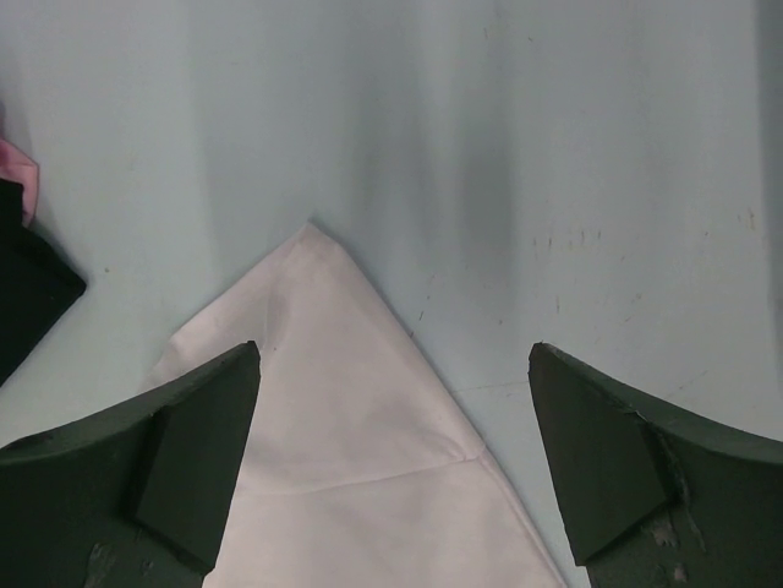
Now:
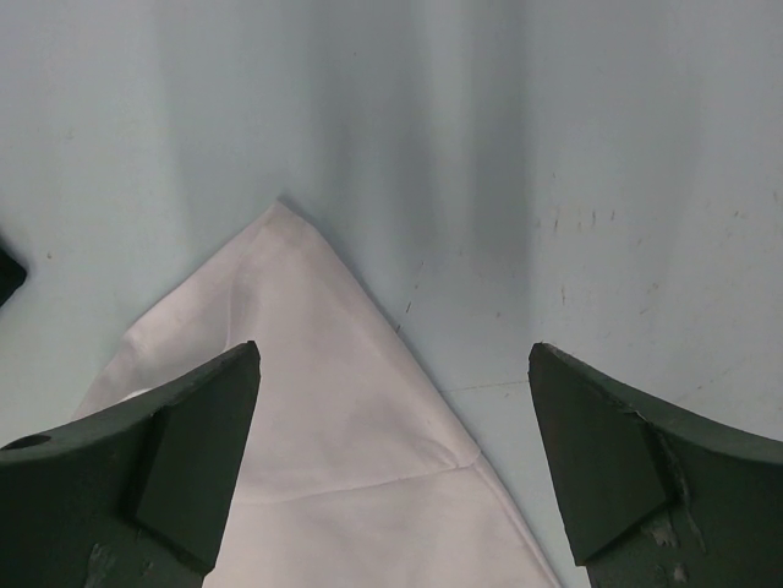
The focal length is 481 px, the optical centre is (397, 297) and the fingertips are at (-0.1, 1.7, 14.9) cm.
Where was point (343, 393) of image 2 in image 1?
[362, 392]
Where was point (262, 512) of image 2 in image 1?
[285, 503]
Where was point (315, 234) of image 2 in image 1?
[341, 250]
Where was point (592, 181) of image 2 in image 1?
[580, 205]
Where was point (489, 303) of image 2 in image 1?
[493, 311]
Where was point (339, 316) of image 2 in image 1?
[360, 323]
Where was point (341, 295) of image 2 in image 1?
[363, 304]
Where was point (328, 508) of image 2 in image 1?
[347, 500]
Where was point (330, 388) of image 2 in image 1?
[351, 388]
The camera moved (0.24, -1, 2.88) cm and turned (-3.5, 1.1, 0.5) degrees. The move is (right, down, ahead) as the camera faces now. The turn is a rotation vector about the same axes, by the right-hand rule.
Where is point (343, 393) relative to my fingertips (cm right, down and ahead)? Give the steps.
Match in image 1: (362, 392)
Lens distortion: small
Without the rotation = (362, 392) rotated by (3.5, -1.1, -0.5) degrees = (354, 362)
Disparity in y = 362 − 393 = -31 px
Pixels from centre = 362 − 297 = 65 px
Depth = (focal length × move down − pixels from centre × move ahead) / disparity = (481 × (-1) − 65 × 2.88) / (-31) = (-481 − 187.2) / (-31) = -668.2 / (-31) = 21.6 cm
Right of the camera = (x − centre x) × depth / focal length = (343 − 397) × 21.6 / 481 = -2.4 cm
Down from the camera = (y − centre y) × depth / focal length = (393 − 297) × 21.6 / 481 = 4.3 cm
Offset = (right, down, depth) − fingertips = (-2.4, 4.3, 21.6) − (-0.1, 1.7, 14.9) = (-2.3, 2.6, 6.7) cm
If I closed now, would that point be between the fingertips? no
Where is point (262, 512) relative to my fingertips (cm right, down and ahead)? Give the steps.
Match in image 1: (285, 503)
Lens distortion: small
Without the rotation = (285, 503) rotated by (3.5, -1.1, -0.5) degrees = (280, 471)
Disparity in y = 471 − 512 = -41 px
Pixels from centre = 471 − 297 = 174 px
Depth = (focal length × move down − pixels from centre × move ahead) / disparity = (481 × (-1) − 174 × 2.88) / (-41) = (-481 − 501.12) / (-41) = -982.12 / (-41) = 24.0 cm
Right of the camera ≈ -6.8 cm
Down from the camera ≈ 10.9 cm
Offset = (right, down, depth) − fingertips = (-6.8, 10.9, 24.0) − (-0.1, 1.7, 14.9) = (-6.7, 9.2, 9.1) cm
If I closed now, would that point be between the fingertips? no
